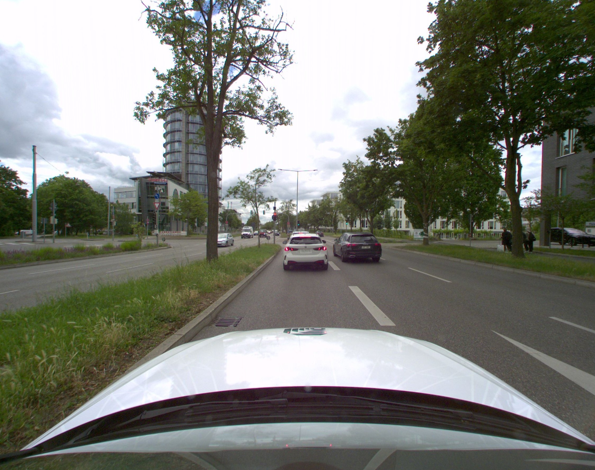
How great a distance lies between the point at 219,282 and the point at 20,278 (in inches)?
329

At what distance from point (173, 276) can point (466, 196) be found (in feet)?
120

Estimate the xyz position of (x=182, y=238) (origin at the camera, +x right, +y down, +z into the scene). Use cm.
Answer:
(-2223, 69, 5023)

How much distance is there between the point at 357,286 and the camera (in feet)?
23.2

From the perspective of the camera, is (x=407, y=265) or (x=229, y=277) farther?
(x=407, y=265)

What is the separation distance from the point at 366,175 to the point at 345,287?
52.8ft

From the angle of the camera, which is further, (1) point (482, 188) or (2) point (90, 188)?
(2) point (90, 188)

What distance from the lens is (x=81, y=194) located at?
52416mm

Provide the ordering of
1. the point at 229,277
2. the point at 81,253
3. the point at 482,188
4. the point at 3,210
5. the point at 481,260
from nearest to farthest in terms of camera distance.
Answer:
the point at 229,277, the point at 481,260, the point at 81,253, the point at 482,188, the point at 3,210

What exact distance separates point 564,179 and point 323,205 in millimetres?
48659

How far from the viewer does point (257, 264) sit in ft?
35.0

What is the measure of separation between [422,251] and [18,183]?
91038 millimetres

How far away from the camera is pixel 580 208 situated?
43.7 ft

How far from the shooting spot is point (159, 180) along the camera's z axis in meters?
68.4

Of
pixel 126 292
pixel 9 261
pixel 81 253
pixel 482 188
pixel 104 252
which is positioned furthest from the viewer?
pixel 482 188

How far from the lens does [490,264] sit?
1001 cm

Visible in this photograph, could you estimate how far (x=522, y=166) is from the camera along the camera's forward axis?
11644 millimetres

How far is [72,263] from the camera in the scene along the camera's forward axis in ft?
47.0

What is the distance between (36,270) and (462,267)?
712 inches

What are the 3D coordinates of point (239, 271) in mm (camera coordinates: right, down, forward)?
(-1892, 1161, 8406)

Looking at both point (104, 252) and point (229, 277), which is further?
point (104, 252)

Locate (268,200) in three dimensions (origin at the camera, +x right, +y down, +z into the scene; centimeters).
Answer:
(-209, -251, 1872)

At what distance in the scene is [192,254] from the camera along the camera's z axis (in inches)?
744
